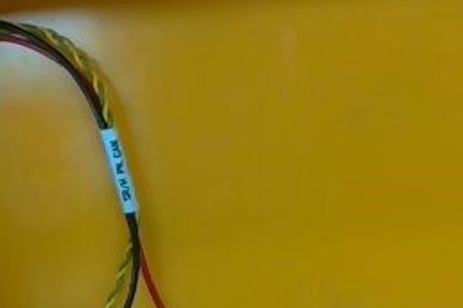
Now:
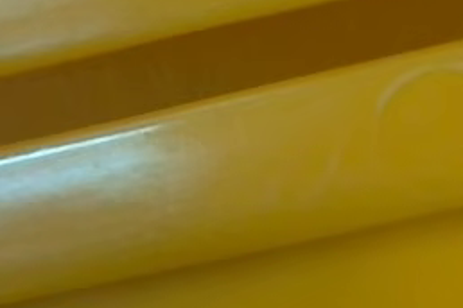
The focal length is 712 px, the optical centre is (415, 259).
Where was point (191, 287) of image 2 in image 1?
[186, 15]
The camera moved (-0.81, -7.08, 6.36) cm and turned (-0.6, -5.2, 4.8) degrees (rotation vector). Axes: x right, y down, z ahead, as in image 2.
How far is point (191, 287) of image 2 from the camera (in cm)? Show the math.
Match in image 1: (186, 15)
Lens distortion: small
With the camera's turn undone = (186, 15) rotated by (0.6, 5.2, -4.8) degrees = (235, 30)
Shift in y = 30 - 287 = -257 px
Pixels from centre = 30 - 259 = -229 px
Depth = (focal length * move down - pixels from centre * move ahead) / shift = (712 * (-7.08) - (-229) * 6.36) / (-257) = (-5040.96 - (-1456.44)) / (-257) = -3584.52 / (-257) = 13.9 cm
